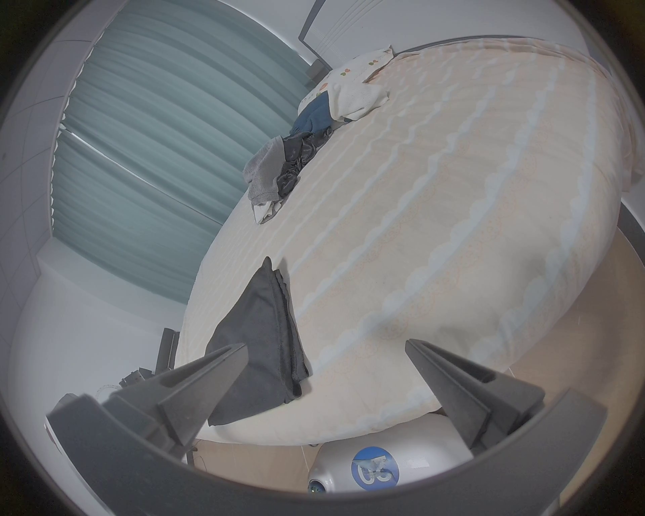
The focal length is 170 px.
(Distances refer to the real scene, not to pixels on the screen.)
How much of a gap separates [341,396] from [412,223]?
0.600 feet

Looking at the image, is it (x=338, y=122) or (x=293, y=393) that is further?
(x=338, y=122)

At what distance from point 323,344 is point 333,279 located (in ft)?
0.251

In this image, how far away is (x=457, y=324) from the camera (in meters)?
0.102

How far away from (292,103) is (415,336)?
1.775 m

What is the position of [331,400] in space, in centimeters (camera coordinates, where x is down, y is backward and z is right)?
(13.9, -14.3, 0.9)

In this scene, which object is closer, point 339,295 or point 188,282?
point 339,295

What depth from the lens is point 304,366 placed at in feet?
0.588

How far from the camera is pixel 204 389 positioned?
5.3 cm

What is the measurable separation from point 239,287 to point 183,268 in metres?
2.110

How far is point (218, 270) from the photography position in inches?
28.62

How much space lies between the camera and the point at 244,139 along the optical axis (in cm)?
126.7

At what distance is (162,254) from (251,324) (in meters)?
2.265

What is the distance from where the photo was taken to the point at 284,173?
46.0 cm

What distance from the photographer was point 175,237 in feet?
5.228

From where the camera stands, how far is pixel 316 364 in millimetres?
171

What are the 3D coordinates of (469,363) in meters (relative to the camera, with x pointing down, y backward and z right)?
(0.044, -0.052, 0.061)

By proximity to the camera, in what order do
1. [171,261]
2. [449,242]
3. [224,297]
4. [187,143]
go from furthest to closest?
[171,261] > [187,143] > [224,297] > [449,242]

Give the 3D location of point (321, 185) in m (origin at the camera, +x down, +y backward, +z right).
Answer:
(-0.151, -0.345, -0.002)

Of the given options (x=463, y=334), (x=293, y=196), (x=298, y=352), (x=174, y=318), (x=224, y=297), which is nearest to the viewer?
(x=463, y=334)

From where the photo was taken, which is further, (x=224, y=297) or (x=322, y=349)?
(x=224, y=297)

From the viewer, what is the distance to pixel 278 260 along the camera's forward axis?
33.4 centimetres

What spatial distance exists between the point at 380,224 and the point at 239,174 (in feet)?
5.536
